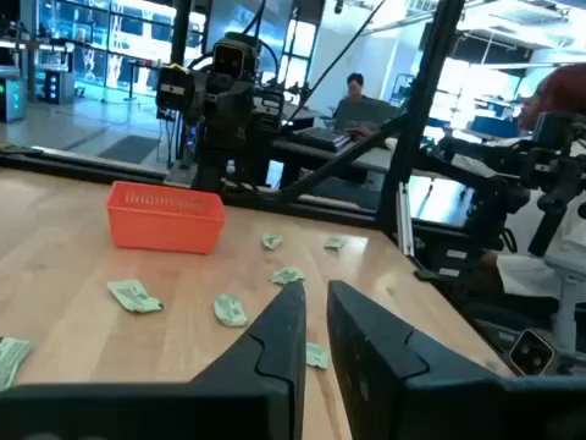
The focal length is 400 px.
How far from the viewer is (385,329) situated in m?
0.08

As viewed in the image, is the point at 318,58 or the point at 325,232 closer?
the point at 325,232

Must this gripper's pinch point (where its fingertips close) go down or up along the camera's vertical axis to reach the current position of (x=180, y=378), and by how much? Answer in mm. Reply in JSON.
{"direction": "down", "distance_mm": 108}

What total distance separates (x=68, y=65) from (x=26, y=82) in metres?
0.47

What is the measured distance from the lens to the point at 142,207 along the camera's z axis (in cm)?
57.6

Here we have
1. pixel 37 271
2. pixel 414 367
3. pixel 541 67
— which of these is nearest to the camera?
pixel 414 367

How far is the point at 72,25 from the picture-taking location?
3.93m

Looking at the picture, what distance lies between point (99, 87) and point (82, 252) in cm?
447.8

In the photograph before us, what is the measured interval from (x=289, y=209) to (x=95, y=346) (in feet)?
1.60

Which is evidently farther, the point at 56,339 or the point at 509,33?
the point at 509,33

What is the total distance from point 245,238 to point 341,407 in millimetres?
332

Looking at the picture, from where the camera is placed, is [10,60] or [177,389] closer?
[177,389]

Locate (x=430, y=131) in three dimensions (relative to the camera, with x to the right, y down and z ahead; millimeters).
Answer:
(274, -177, 803)

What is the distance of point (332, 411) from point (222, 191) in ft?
1.68

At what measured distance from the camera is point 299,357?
71 millimetres

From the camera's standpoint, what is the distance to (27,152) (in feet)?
2.33

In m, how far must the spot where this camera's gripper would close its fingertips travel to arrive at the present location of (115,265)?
0.40

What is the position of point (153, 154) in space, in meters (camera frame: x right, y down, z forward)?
(-1.359, -0.632, 3.778)

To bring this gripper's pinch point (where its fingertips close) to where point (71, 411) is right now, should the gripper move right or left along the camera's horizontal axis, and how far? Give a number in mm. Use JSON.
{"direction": "left", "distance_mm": 25}

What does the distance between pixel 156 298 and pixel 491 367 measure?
36.5cm

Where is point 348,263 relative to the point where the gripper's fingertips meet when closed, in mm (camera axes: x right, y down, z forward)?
(79, 47, 502)

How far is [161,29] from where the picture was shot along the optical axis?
159.35 inches

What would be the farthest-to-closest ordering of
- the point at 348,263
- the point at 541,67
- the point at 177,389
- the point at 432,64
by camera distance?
the point at 541,67, the point at 432,64, the point at 348,263, the point at 177,389

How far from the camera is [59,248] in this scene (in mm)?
455

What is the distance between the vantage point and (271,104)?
576 mm

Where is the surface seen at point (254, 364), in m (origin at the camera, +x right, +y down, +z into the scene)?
(-0.006, 0.023, 0.062)

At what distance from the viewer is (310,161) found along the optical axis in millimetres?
1165
